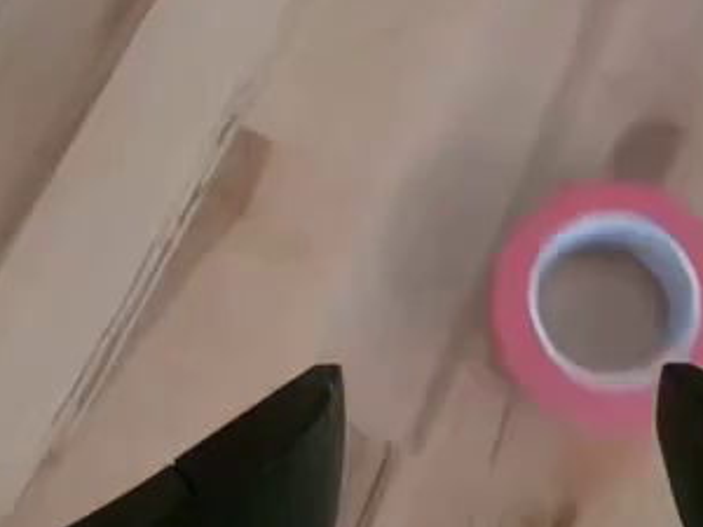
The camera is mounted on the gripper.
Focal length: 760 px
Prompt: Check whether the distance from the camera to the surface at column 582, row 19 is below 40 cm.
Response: Yep

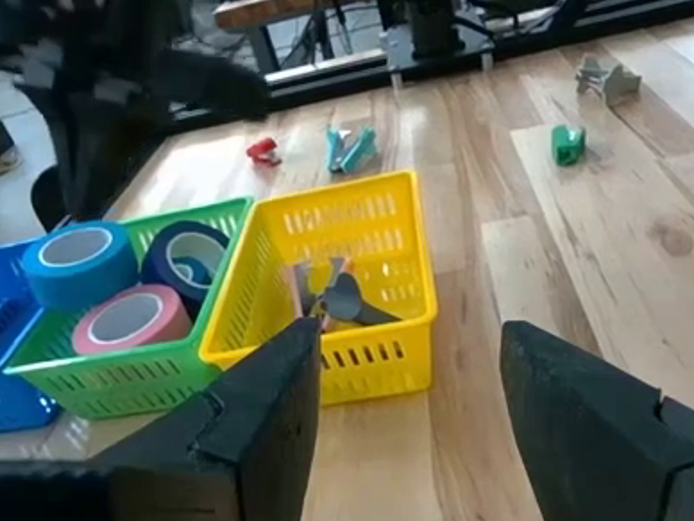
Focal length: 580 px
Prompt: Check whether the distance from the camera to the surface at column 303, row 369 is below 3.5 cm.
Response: Nope

